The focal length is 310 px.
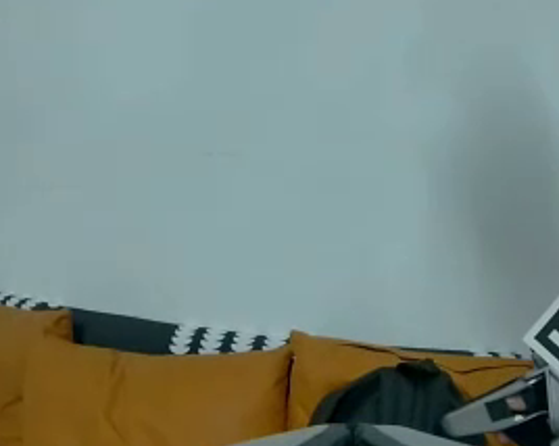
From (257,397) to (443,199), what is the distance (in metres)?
0.538

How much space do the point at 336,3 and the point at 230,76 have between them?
264mm

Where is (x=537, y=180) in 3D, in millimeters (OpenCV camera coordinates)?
(555, -117, 554)

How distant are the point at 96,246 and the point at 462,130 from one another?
2.894 feet

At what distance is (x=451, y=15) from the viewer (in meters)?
0.553

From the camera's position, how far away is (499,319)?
1.981ft

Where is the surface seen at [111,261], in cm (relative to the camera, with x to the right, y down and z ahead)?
(-41.9, 8.5, 77.0)

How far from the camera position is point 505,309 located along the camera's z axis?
598 mm

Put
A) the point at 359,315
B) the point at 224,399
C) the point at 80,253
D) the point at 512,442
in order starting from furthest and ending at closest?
the point at 80,253 > the point at 359,315 > the point at 224,399 > the point at 512,442

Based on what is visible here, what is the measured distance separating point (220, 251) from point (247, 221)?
0.303 feet

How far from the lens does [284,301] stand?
0.699m

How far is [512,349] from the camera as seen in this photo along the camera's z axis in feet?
1.978

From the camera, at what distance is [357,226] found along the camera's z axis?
647 millimetres

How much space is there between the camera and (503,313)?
1.969ft

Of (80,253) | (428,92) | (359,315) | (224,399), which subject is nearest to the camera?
(224,399)

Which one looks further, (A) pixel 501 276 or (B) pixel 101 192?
(B) pixel 101 192

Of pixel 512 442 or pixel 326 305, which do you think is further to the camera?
pixel 326 305

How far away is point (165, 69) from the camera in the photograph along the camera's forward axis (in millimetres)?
685

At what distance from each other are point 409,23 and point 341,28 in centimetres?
14.1

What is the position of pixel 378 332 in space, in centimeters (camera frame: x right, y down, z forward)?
(22.3, 25.1, 66.6)

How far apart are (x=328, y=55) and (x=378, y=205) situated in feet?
1.069

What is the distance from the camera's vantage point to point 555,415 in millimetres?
153

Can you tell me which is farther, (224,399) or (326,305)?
(326,305)
